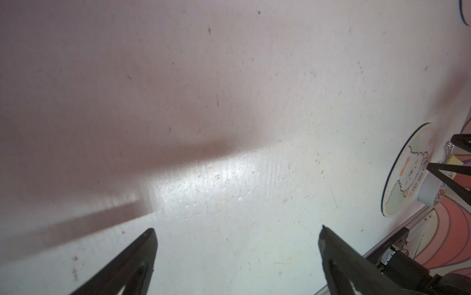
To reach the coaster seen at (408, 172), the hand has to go right.
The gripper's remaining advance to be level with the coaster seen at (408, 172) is 18.9 cm.
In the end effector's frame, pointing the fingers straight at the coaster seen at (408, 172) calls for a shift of 32.2 cm right and 9.2 cm down.
